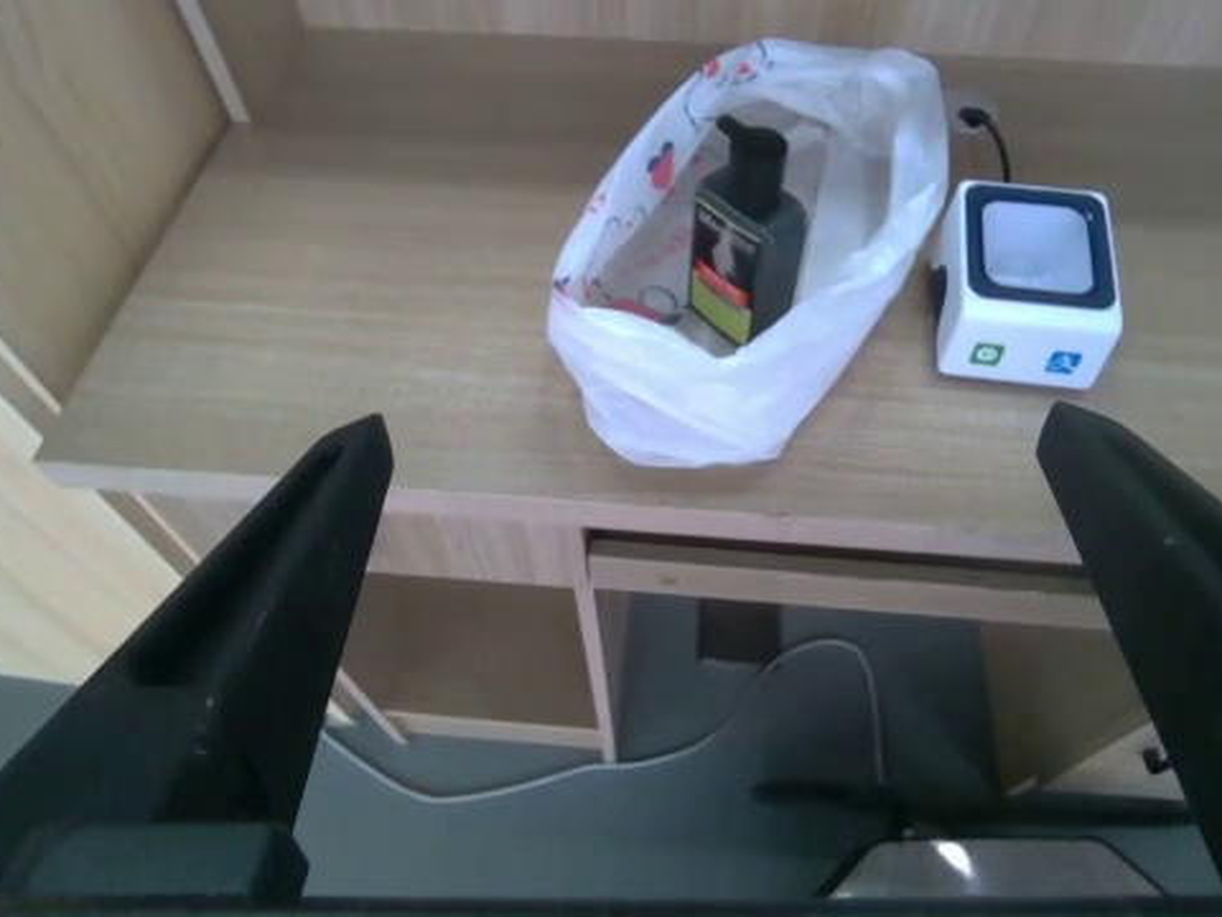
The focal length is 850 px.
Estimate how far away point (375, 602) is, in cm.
92.2
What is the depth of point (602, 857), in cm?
97.1
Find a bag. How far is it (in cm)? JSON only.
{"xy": [688, 408], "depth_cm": 41.3}
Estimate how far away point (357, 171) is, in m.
0.603
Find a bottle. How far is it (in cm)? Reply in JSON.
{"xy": [749, 225], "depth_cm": 44.0}
